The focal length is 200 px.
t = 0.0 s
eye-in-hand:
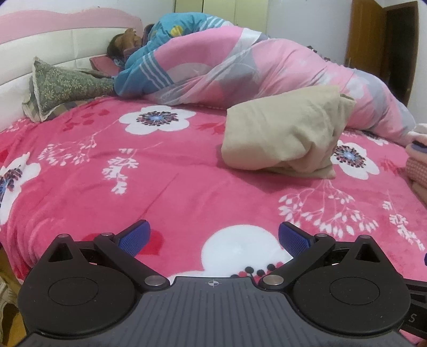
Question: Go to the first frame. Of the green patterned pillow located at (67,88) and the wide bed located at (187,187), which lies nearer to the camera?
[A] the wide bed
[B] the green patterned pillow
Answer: A

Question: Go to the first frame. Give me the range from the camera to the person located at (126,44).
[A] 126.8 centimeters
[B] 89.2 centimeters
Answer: B

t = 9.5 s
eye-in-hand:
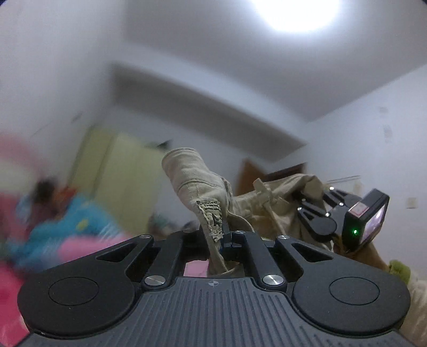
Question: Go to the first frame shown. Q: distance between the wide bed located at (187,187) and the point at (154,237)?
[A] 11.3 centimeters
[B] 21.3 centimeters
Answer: A

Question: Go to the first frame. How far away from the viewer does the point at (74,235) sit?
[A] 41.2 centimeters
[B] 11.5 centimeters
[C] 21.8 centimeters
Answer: C

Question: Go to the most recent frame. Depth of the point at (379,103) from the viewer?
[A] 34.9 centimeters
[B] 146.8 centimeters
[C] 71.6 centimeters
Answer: B

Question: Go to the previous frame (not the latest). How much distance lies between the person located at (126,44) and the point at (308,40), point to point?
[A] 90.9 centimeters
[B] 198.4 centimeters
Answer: B

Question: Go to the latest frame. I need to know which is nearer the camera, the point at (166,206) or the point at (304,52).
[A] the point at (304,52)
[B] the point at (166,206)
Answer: A

